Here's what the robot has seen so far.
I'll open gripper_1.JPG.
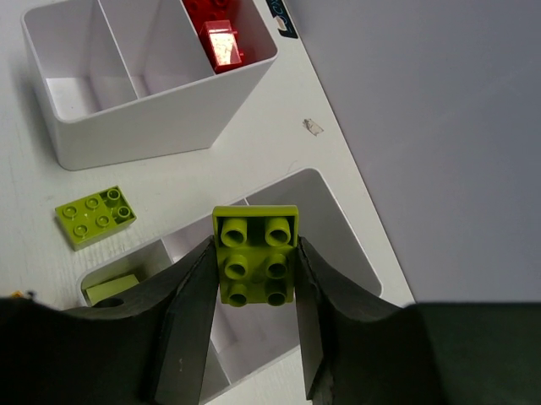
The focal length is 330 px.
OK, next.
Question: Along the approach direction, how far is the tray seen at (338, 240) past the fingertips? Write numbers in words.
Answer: Four centimetres

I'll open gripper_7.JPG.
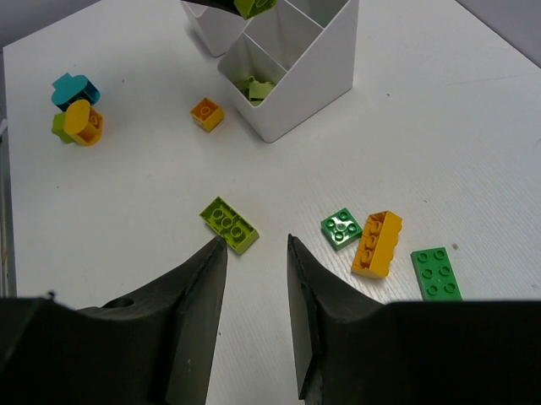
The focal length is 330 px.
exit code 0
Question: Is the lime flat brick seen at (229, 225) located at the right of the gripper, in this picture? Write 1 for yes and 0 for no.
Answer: 0

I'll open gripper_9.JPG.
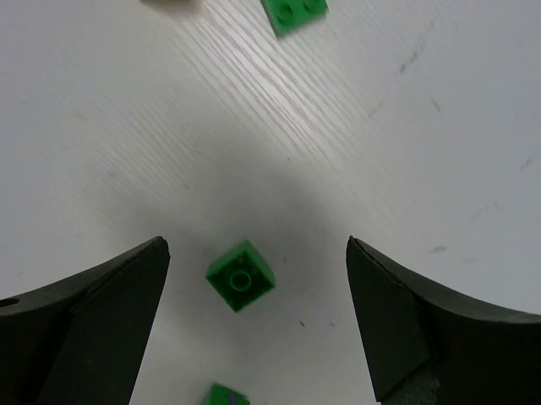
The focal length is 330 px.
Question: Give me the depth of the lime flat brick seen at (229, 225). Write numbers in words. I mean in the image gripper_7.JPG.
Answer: Thirty-eight centimetres

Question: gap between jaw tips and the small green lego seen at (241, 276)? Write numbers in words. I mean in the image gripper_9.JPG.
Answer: Seven centimetres

